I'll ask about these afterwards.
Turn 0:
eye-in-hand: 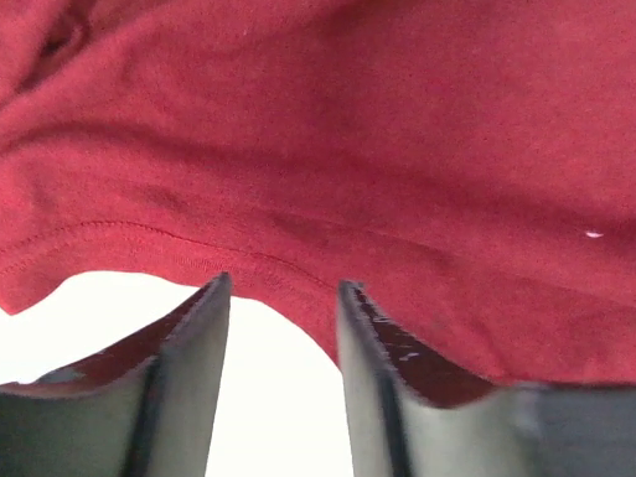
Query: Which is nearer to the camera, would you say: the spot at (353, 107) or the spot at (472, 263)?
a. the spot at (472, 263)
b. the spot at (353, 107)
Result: b
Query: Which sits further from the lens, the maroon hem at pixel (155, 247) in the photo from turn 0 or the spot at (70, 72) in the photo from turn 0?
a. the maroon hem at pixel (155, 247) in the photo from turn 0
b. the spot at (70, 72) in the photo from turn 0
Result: a
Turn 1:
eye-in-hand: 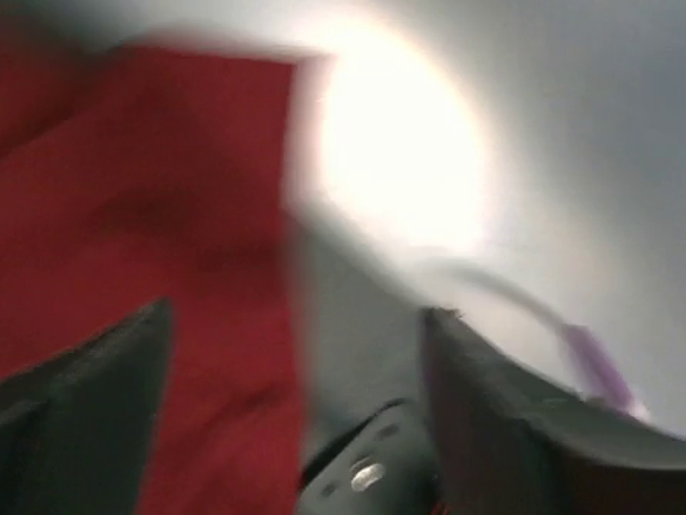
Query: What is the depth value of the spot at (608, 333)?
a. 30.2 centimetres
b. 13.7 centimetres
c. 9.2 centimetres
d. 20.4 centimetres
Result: a
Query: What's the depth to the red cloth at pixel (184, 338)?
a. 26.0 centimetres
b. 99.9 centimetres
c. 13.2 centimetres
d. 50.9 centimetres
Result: a
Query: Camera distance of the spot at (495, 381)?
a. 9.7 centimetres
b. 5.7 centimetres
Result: a
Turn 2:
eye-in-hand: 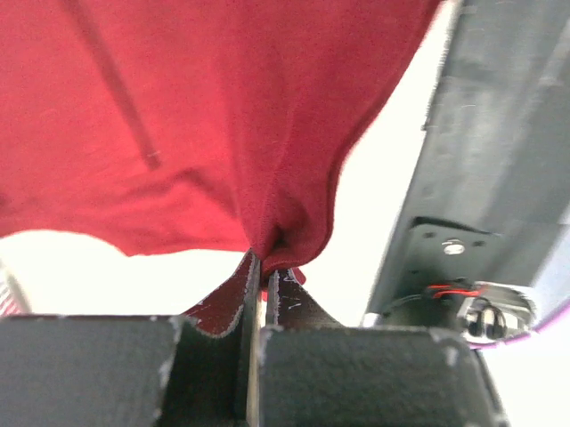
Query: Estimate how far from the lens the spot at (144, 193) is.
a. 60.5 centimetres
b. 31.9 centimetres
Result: b
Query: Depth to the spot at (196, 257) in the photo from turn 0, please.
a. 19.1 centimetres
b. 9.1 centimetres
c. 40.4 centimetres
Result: a
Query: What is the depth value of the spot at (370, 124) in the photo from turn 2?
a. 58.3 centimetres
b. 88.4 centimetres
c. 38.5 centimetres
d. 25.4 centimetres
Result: d
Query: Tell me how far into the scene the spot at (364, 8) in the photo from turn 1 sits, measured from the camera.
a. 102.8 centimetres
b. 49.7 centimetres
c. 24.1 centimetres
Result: c
